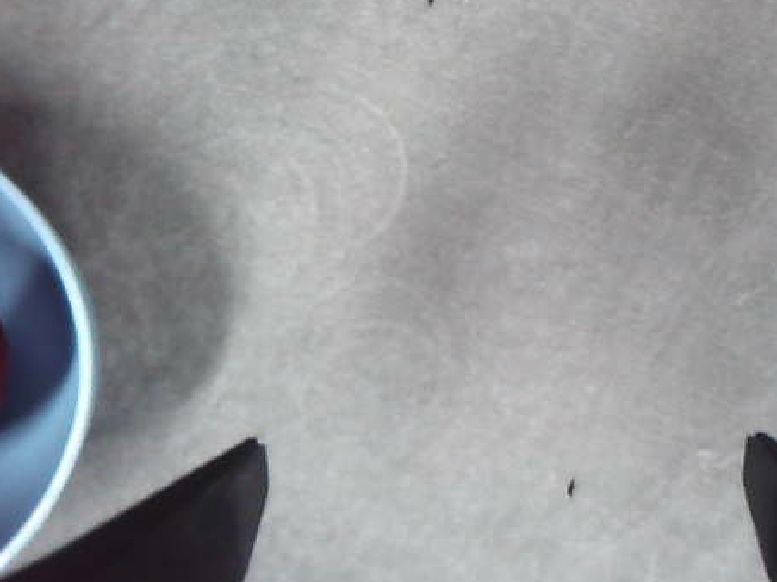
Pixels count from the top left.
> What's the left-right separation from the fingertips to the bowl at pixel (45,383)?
0.128 meters left.
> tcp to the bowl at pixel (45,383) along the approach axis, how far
0.087 meters.
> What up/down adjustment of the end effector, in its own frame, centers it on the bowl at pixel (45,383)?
0.034 meters down.
